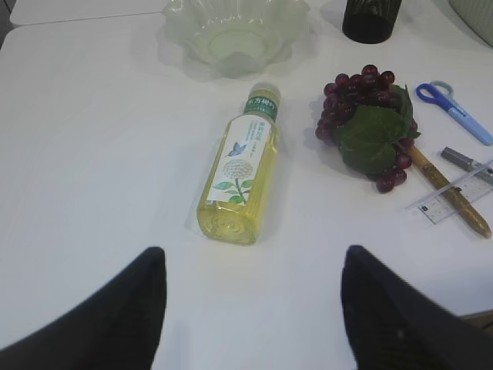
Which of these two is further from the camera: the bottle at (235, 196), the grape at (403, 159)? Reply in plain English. The grape lies farther out.
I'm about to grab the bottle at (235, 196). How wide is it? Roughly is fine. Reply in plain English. I'd say 6 centimetres.
